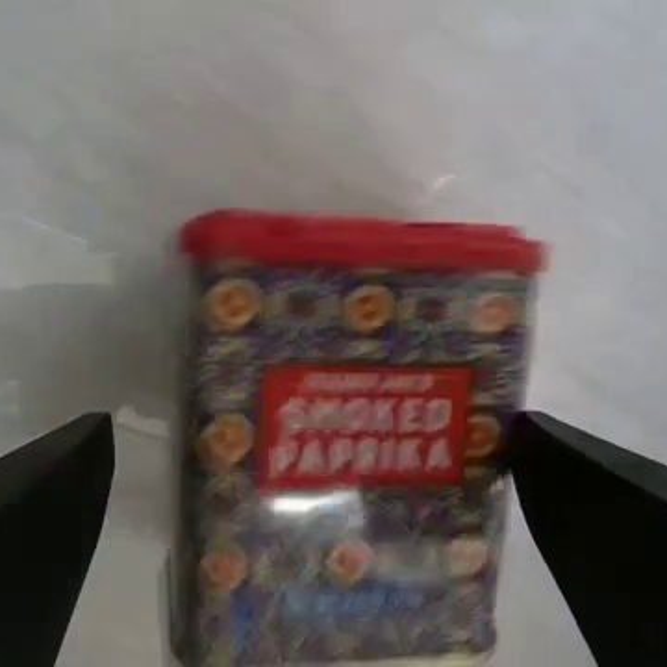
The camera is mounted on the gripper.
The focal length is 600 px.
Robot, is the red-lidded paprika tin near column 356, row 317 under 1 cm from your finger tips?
Nope
